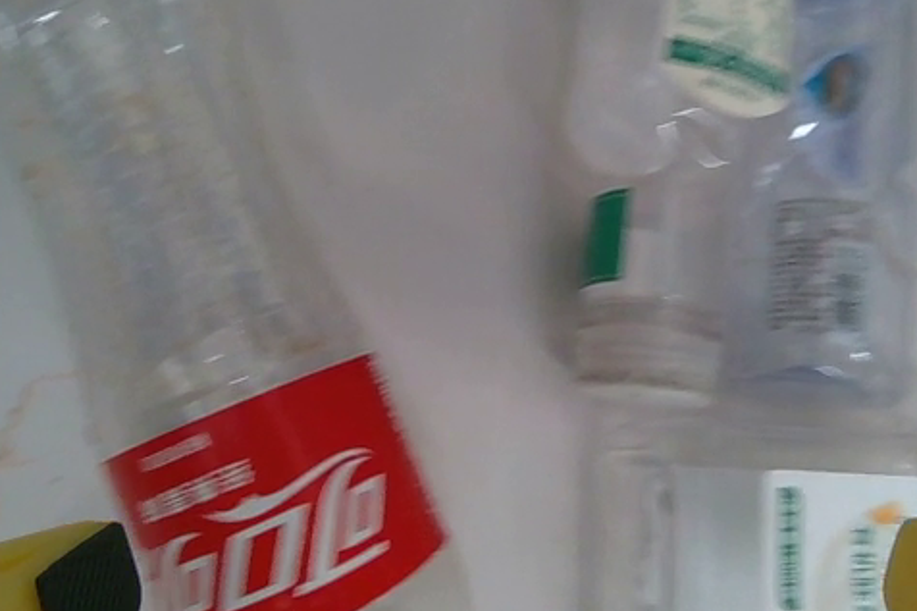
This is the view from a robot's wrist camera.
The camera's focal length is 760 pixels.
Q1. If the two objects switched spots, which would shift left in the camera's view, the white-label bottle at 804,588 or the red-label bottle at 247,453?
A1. The white-label bottle

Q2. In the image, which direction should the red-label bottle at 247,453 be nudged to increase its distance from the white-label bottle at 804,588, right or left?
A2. Left

